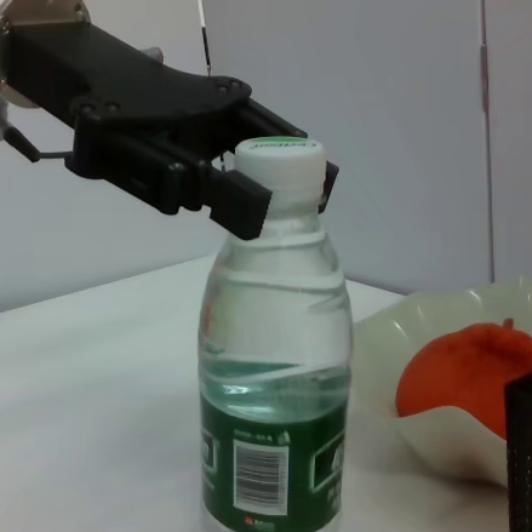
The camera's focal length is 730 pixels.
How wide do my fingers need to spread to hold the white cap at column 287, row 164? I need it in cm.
3.4 cm
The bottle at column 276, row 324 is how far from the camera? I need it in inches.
11.2 in
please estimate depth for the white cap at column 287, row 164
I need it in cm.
27.2 cm
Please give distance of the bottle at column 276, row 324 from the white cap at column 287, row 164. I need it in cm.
6.1 cm
